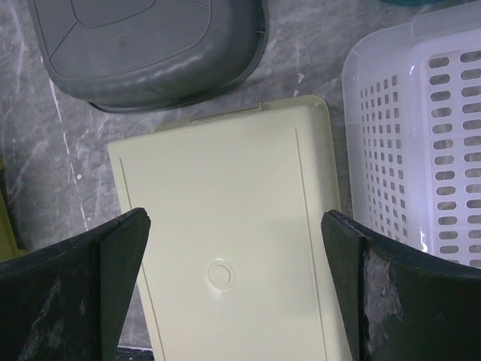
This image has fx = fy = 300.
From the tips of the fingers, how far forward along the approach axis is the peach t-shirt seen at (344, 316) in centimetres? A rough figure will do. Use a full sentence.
I'd need a view that shows the peach t-shirt, and this one doesn't.
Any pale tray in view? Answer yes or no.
yes
